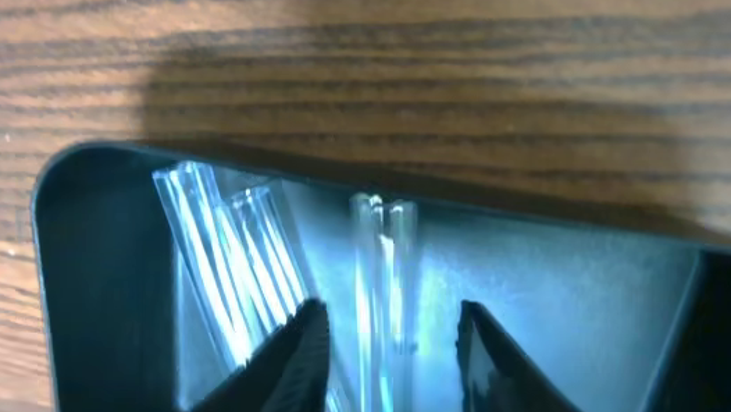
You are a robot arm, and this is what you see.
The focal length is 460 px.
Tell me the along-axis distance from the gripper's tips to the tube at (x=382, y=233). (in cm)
about 4.6 centimetres
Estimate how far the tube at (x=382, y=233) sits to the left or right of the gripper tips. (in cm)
left by 0.7 centimetres
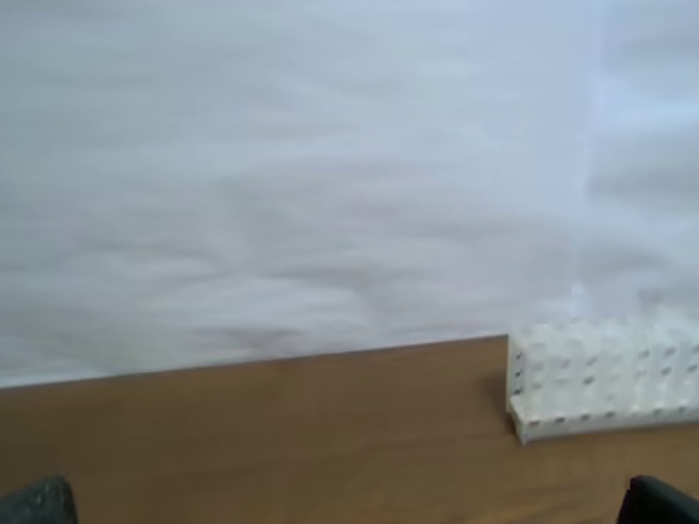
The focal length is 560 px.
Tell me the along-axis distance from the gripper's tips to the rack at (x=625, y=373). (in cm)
about 32.9 centimetres
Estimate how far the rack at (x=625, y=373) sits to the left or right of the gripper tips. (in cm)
right by 22.8 centimetres
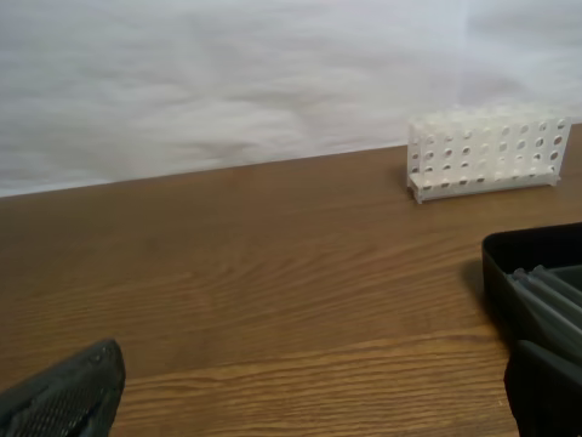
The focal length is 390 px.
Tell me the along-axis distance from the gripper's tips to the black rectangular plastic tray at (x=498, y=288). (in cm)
about 18.5 centimetres
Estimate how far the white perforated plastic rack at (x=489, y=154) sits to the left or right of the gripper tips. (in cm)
right by 19.5 centimetres
